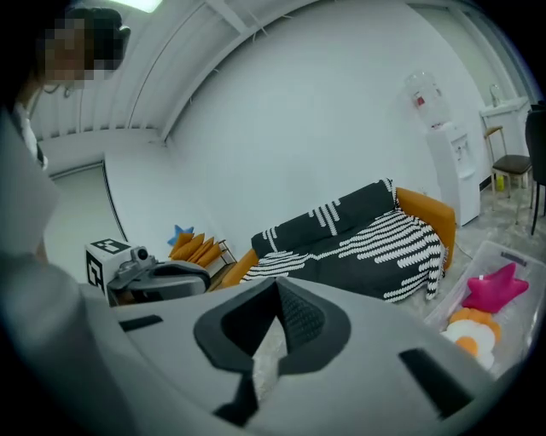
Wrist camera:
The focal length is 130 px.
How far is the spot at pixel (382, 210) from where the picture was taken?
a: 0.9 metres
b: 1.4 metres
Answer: a
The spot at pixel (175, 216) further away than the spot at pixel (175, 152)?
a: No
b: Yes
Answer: a
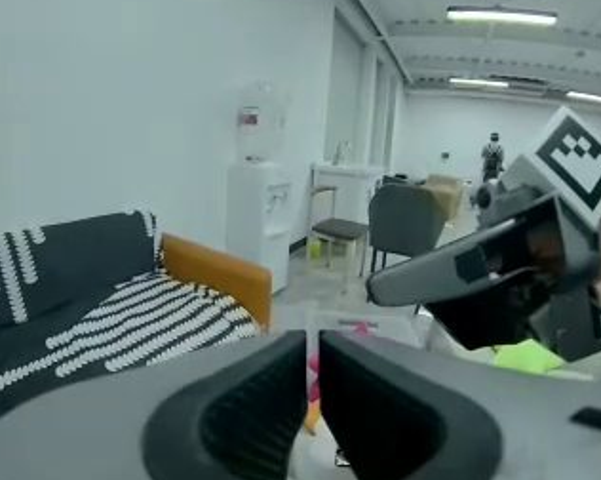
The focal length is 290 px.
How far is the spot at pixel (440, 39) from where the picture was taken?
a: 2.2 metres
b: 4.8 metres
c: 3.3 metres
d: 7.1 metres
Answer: c
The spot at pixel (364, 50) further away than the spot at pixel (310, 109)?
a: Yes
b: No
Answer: a
